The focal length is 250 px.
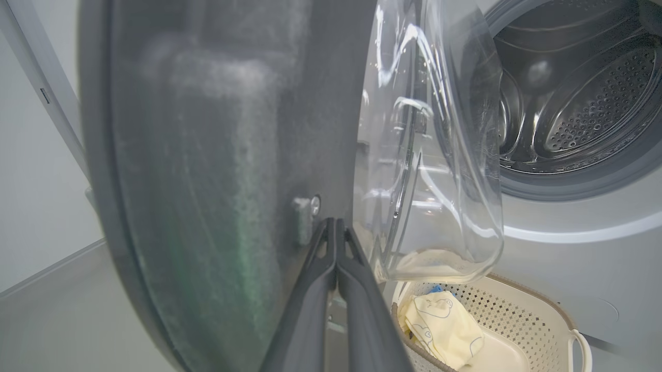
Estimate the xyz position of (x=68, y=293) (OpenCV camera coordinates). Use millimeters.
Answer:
(-724, 259, 666)

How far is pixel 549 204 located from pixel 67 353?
1026mm

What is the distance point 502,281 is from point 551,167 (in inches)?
9.12

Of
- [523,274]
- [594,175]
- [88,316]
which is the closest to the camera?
[594,175]

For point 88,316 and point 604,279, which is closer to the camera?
point 604,279

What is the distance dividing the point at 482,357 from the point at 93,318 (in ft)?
2.94

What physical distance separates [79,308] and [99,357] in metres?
0.19

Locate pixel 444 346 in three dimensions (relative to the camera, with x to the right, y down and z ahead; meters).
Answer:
(0.187, 0.241, 0.406)

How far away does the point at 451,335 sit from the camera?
1.380 ft

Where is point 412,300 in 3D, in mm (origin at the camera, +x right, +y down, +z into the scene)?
(153, 187, 462)

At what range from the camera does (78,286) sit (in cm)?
68.6

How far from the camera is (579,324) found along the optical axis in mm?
489

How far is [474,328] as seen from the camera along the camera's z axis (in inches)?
17.11

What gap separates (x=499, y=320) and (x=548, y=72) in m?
0.56

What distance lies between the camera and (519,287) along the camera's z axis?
0.47m

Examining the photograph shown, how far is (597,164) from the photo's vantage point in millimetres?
381

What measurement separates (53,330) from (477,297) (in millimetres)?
990

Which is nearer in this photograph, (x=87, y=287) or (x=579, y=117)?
(x=579, y=117)

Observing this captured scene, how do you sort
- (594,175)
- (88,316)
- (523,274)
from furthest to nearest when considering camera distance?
(88,316) > (523,274) > (594,175)

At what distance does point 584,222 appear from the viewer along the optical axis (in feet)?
1.34

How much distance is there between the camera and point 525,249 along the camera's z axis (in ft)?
1.53

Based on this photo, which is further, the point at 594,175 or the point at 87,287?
the point at 87,287

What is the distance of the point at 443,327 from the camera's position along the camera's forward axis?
1.357 ft
